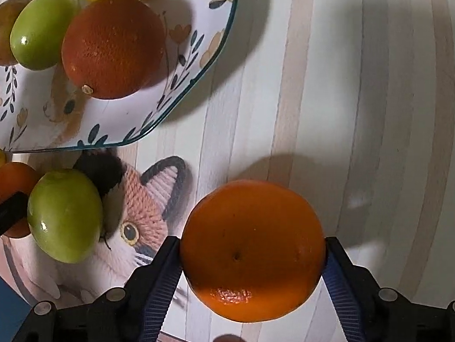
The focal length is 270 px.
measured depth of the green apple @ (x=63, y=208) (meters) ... 0.124
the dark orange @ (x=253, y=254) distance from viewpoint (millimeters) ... 90
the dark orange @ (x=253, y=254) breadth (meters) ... 0.057
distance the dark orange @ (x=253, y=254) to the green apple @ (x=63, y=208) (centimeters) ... 11.2
